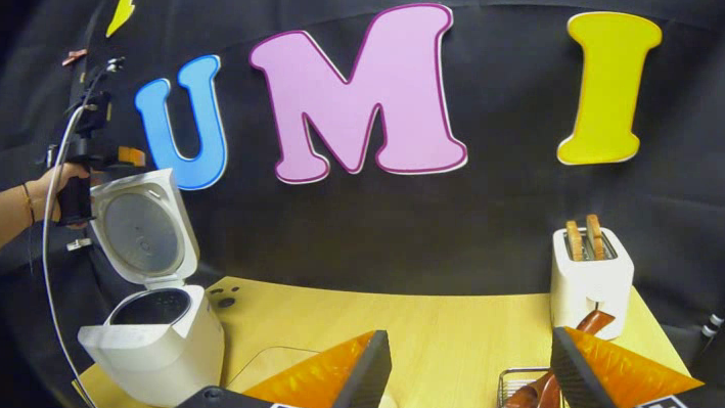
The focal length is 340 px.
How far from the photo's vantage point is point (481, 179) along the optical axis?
0.510 m

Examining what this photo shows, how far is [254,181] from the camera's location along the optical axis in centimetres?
63.8

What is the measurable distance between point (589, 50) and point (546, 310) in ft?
1.767

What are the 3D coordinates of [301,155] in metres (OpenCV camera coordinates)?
(-0.111, -0.093, 0.567)

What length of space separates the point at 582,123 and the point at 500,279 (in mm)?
388

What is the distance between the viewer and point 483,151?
48.2cm

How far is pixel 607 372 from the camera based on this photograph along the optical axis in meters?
0.075

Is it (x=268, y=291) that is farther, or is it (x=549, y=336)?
(x=268, y=291)

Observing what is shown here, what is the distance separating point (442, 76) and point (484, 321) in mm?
496

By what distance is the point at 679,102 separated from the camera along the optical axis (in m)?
0.320

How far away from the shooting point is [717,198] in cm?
31.9

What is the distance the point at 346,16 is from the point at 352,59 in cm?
8.4

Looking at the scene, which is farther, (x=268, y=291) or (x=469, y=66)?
(x=268, y=291)

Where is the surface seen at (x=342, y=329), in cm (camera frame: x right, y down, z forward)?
(-5.5, 28.6, 62.2)

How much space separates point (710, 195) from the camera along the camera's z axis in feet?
1.082

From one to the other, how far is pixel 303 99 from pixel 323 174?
151mm

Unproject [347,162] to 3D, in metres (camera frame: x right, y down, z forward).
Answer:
(-0.028, -0.079, 0.547)

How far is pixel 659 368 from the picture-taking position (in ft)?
0.207

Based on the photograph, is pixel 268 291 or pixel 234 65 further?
pixel 268 291

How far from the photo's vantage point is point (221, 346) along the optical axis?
530mm

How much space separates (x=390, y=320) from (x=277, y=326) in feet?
0.831
